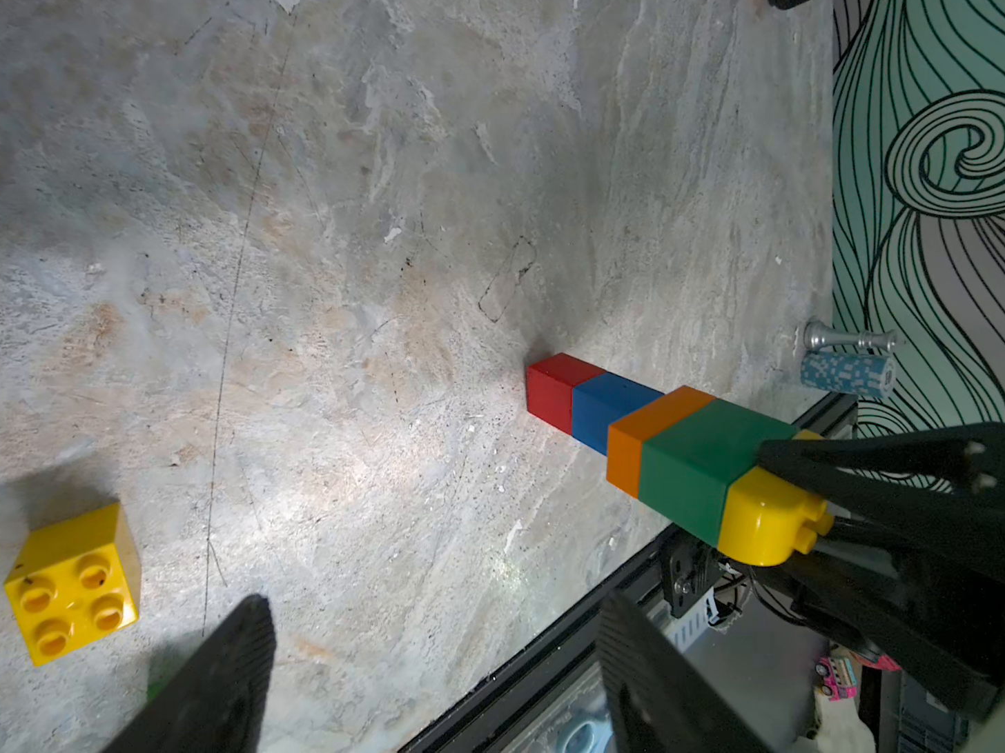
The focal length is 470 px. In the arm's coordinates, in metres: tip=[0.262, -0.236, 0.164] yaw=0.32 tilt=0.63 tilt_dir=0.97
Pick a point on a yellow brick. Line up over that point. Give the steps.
Yellow brick: pixel (72, 582)
Where the gripper would land: (274, 427)
Gap right in the image ≈ -0.078 m
Gap up in the image ≈ -0.032 m
Image right, in the arm's axes = (cos(yaw), sin(yaw)) = (cos(0.32), sin(0.32)) = (0.949, 0.315)
Image up, in the arm's axes = (-sin(yaw), cos(yaw)) = (-0.315, 0.949)
Move = gap right · image right + gap up · image up = -0.078 · (0.949, 0.315) + (-0.032) · (-0.315, 0.949) = (-0.064, -0.055) m
Target = tip + move = (0.262, -0.236) + (-0.064, -0.055) = (0.198, -0.291) m
Length of the move = √((-0.064)² + (-0.055)²) = 0.084 m
Lined up to begin with (within 0.02 m)? 0.084 ≥ 0.02, so no
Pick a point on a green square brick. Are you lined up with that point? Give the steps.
Green square brick: pixel (698, 455)
Where the gripper would land: (274, 427)
Gap right in the image ≈ 0.158 m
Gap up in the image ≈ -0.007 m
Image right, in the arm's axes = (cos(yaw), sin(yaw)) = (cos(0.32), sin(0.32)) = (0.949, 0.315)
Image up, in the arm's axes = (-sin(yaw), cos(yaw)) = (-0.315, 0.949)
Move = gap right · image right + gap up · image up = 0.158 · (0.949, 0.315) + (-0.007) · (-0.315, 0.949) = (0.152, 0.043) m
Target = tip + move = (0.262, -0.236) + (0.152, 0.043) = (0.414, -0.193) m
Length of the move = √(0.152² + 0.043²) = 0.158 m
Lined up (within 0.02 m)? 0.158 ≥ 0.02, so no
